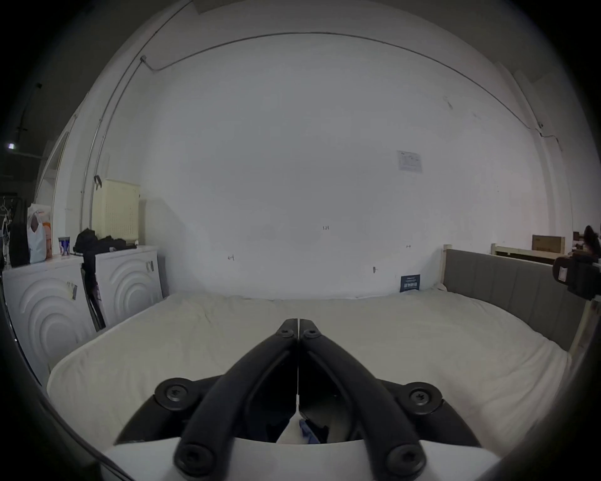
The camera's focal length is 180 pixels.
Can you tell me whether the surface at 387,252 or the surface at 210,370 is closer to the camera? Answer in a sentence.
It looks like the surface at 210,370 is nearer.
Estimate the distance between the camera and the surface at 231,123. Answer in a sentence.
I'd say 110.6 cm.
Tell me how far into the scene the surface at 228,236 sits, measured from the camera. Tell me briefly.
Maybe 115.9 cm.
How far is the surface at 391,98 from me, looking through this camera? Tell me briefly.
Approximately 107.0 cm.
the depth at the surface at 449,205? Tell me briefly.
Estimated at 111.8 cm.
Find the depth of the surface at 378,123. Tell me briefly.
109.5 cm from the camera.
